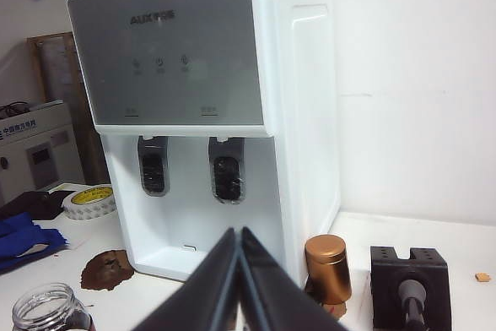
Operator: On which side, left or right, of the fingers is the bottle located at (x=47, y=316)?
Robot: left
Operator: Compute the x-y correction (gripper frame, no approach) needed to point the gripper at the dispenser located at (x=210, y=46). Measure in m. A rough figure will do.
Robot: left by 0.02 metres, down by 0.04 metres
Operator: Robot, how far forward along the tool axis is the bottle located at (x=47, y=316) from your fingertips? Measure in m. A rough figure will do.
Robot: 0.11 metres
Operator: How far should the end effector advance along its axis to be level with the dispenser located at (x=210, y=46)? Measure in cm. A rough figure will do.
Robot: 29 centimetres
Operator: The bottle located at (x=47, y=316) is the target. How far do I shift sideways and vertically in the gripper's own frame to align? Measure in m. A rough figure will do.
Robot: left by 0.13 metres, down by 0.19 metres
